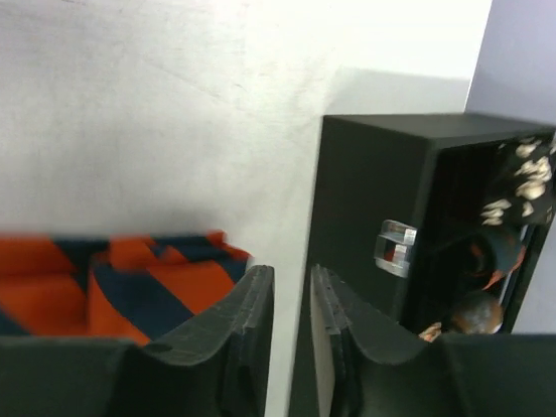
Question: By how much does the camera's distance to the surface at column 456, row 198 exceed its distance to the surface at column 239, row 193 in cm?
Answer: 11.2 centimetres

Question: Which object lies further away from the lens, the surface at column 403, row 223 or the surface at column 137, row 331?
Answer: The surface at column 403, row 223

Question: Please compare the surface at column 61, row 106 and the surface at column 529, row 60 and say which is nearer to the camera.
Answer: The surface at column 61, row 106

Question: I'd like the distance from the camera to the surface at column 279, row 240. Answer in cm.
Answer: 25.9 centimetres

Question: Determine the distance from the surface at column 279, row 240 to the surface at column 403, row 223. Answer in cm.
Answer: 8.1 centimetres

Question: Please give distance of the surface at column 529, row 60 from the surface at column 61, row 106. Answer in cm.
Answer: 41.5 centimetres

